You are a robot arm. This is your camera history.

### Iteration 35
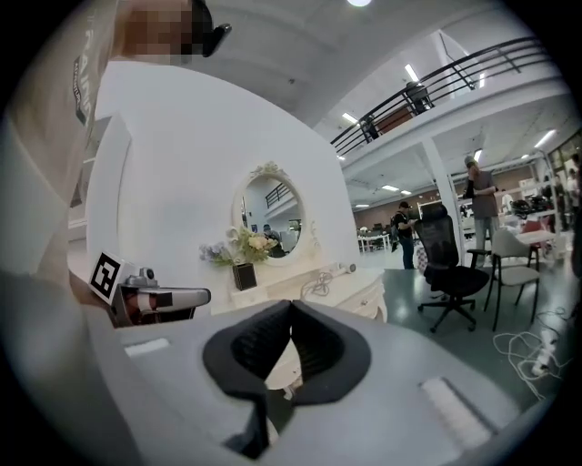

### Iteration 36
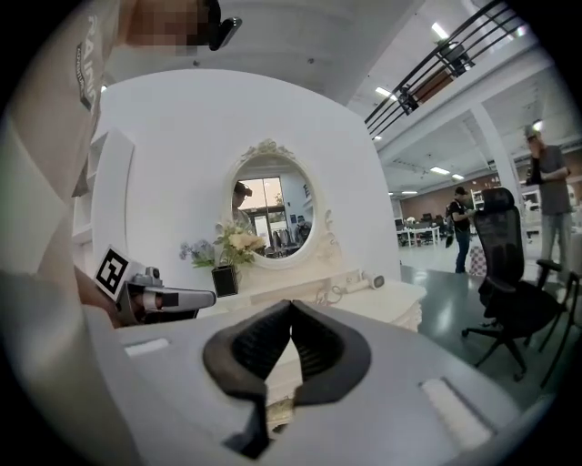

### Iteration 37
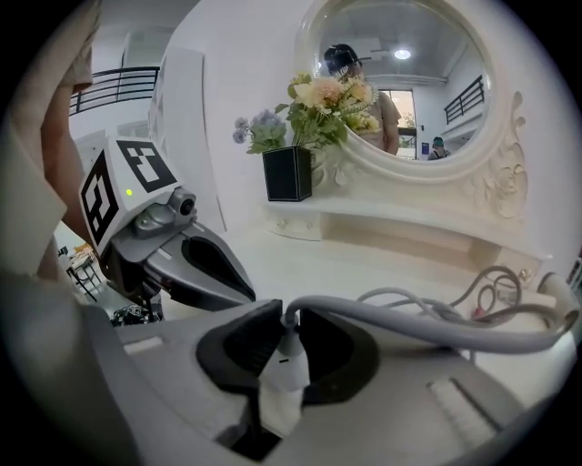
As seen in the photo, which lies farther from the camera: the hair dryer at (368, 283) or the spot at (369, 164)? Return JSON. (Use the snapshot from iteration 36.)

{"result": "spot at (369, 164)"}

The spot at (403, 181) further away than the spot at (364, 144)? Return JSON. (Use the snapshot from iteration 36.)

{"result": true}

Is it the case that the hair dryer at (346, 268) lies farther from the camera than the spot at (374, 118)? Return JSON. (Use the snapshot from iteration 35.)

{"result": false}

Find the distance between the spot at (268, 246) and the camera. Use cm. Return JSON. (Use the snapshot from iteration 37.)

{"result_cm": 32.8}

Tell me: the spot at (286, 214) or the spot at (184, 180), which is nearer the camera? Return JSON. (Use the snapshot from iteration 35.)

{"result": "spot at (184, 180)"}

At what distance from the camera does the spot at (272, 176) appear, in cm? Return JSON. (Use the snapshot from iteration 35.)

{"result_cm": 95.6}

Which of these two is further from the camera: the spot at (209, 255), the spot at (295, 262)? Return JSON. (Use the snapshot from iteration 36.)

{"result": "spot at (295, 262)"}

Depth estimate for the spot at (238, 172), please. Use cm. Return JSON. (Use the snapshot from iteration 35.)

{"result_cm": 85.4}

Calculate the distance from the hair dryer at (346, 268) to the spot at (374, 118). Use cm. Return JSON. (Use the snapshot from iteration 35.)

{"result_cm": 387.1}

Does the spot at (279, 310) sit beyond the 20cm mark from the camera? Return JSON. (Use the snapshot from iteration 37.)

{"result": false}

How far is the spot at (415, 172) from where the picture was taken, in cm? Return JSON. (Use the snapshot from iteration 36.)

{"result_cm": 330.4}

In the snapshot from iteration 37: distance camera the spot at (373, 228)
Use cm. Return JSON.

{"result_cm": 32.6}

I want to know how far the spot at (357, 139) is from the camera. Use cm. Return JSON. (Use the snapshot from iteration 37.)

{"result_cm": 26.5}

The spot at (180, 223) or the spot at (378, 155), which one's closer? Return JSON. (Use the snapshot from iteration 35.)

{"result": "spot at (180, 223)"}

